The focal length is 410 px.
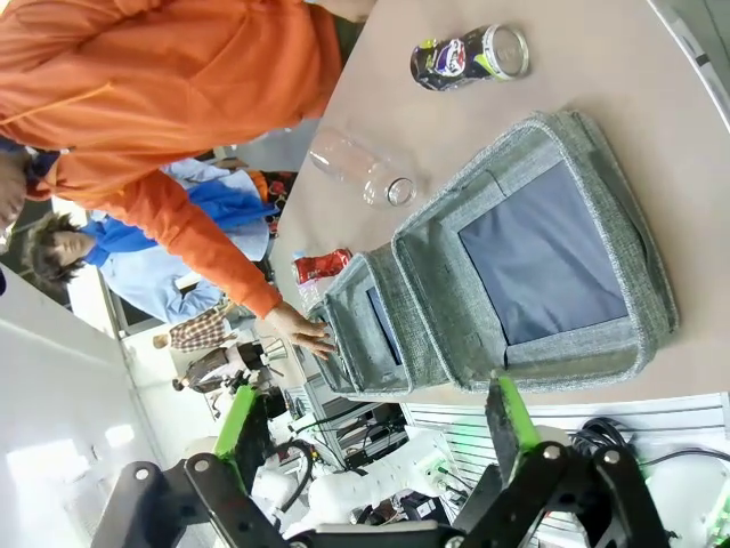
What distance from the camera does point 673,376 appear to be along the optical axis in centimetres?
30.6

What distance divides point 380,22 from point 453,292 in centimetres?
39.9

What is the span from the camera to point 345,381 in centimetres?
110.1

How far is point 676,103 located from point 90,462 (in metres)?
3.621

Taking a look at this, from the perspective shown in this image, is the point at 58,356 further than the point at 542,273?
Yes

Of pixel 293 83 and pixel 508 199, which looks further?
pixel 293 83

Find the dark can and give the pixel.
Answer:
(468, 58)

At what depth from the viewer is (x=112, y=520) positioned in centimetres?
7.1

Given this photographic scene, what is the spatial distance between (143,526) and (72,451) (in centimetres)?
327.1

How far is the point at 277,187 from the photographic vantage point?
1.389 meters

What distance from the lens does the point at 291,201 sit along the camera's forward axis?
109.6 cm

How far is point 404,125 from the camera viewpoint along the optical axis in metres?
0.555

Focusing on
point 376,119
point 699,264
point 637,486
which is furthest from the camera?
point 376,119

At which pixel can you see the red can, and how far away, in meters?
[322, 266], 0.853 meters

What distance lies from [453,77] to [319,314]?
735 millimetres

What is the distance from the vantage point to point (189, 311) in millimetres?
1417

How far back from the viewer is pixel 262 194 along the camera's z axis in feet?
4.442

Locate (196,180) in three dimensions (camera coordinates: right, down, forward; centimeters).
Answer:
(-56.2, -33.3, 126.6)

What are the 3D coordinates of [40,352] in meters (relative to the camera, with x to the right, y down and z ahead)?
(-2.546, 0.555, 2.475)
